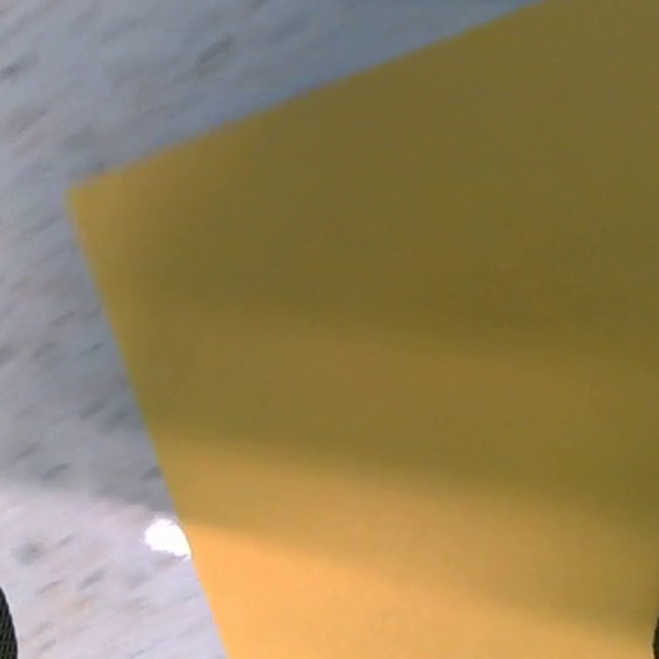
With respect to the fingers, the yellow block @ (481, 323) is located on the right.
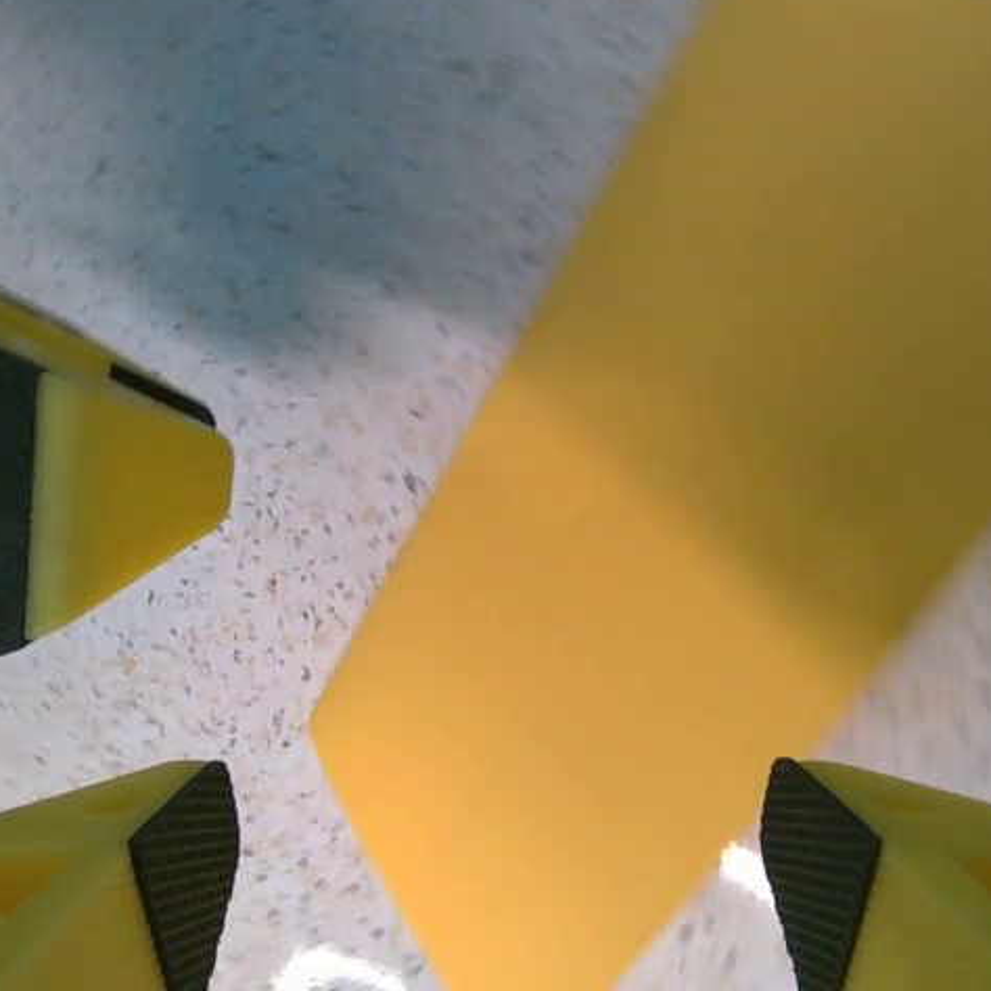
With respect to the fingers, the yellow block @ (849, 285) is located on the right.
